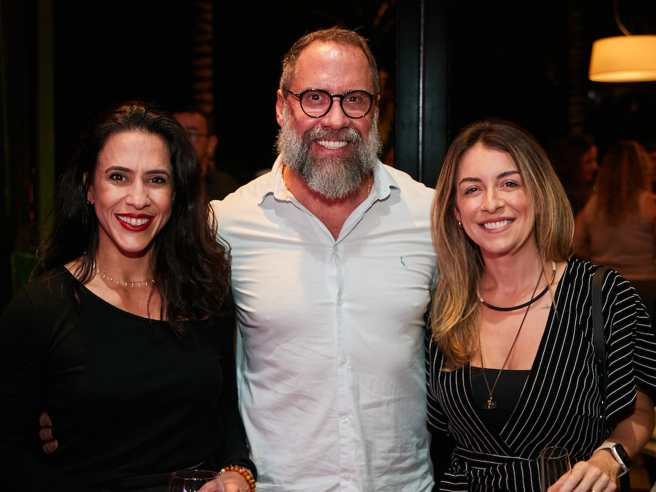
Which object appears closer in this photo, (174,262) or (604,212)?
(174,262)

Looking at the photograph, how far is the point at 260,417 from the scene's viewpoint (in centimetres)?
197

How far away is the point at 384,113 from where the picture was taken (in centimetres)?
275

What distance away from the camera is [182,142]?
1853 millimetres

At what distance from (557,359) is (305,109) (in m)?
1.20

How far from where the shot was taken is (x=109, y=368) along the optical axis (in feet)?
5.19

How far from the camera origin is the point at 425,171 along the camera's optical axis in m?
2.69

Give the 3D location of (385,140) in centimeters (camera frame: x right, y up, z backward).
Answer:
(28, 51, -276)

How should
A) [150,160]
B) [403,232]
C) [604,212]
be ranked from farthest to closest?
[604,212], [403,232], [150,160]

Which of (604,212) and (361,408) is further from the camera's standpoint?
(604,212)

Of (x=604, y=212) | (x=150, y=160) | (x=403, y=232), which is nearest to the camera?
(x=150, y=160)

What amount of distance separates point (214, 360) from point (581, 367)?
3.76 feet

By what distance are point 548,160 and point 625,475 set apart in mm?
1035

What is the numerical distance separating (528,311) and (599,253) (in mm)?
1768

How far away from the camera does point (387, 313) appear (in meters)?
1.97

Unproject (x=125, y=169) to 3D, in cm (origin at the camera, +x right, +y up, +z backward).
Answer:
(-61, 23, -171)

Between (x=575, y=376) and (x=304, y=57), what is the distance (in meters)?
1.42

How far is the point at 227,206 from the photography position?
2160 millimetres

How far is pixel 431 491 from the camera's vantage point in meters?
2.07

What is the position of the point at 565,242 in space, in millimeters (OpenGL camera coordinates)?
(803, 12, -1955)

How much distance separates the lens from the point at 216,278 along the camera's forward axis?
1906 mm

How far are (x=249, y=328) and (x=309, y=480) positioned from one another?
1.80 ft

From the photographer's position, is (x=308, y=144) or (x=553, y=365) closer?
(x=553, y=365)
